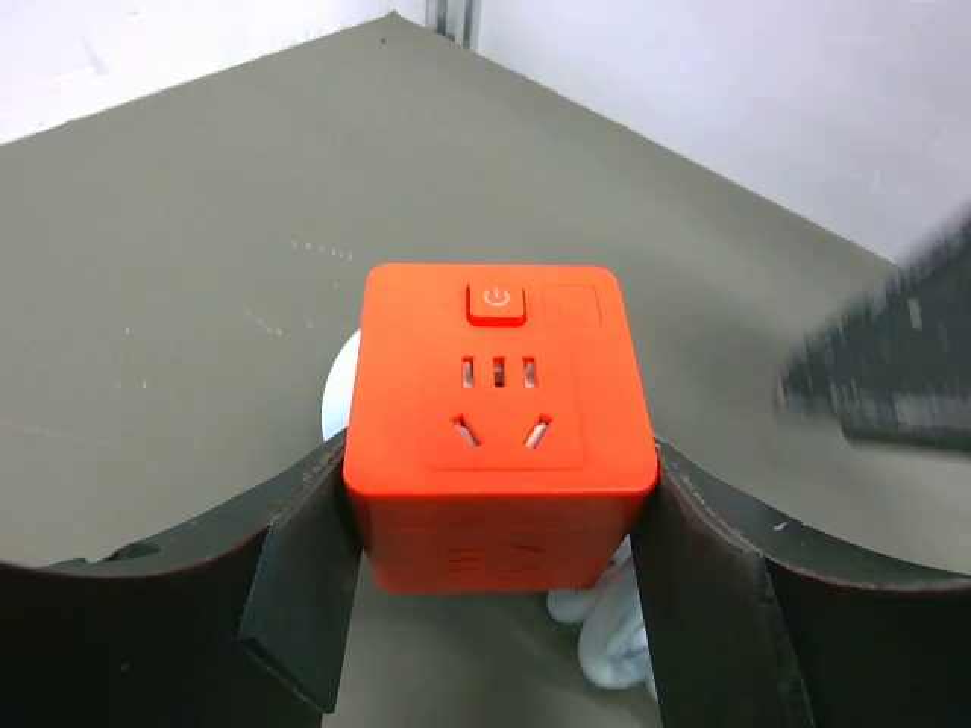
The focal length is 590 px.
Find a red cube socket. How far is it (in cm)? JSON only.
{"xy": [501, 458], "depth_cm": 10.7}
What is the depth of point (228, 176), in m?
0.284
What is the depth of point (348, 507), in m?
0.122
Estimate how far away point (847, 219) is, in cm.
35.3
